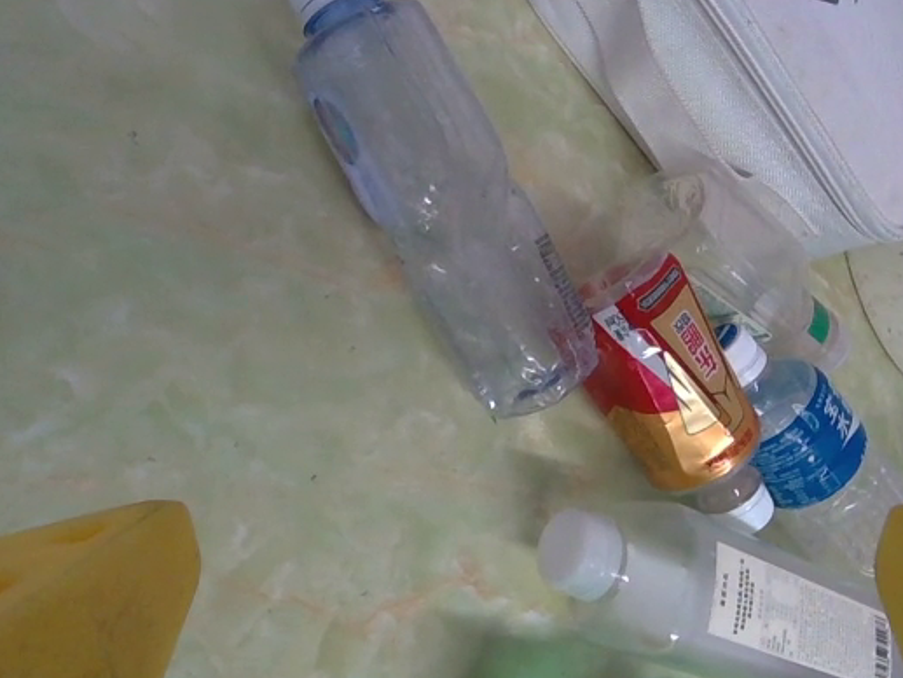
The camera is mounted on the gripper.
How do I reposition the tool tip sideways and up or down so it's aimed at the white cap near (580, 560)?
Right by 1.6 cm, down by 13.3 cm.
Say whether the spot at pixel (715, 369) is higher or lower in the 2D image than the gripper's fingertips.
Higher.
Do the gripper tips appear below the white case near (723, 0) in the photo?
Yes.
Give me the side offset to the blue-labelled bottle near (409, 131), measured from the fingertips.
Left by 4.5 cm.
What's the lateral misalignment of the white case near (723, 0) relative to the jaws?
Right by 8.3 cm.
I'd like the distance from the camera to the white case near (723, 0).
30.9 cm.
